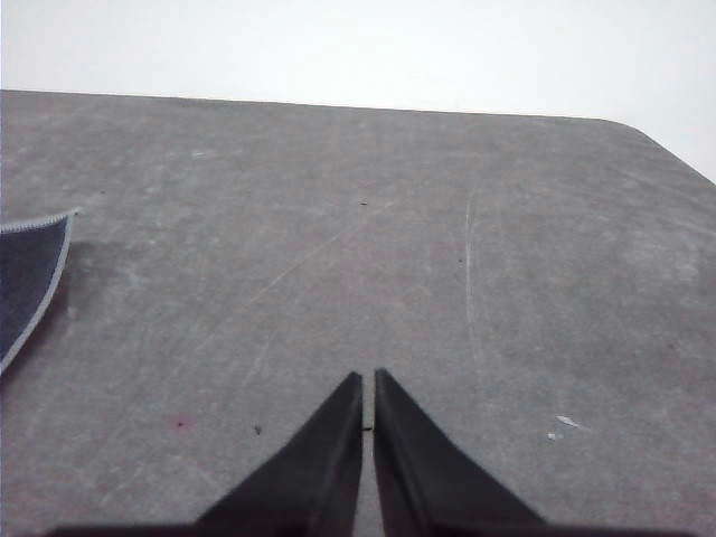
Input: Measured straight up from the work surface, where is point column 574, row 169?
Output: 0.0 cm.
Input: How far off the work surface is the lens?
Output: 20.6 cm.
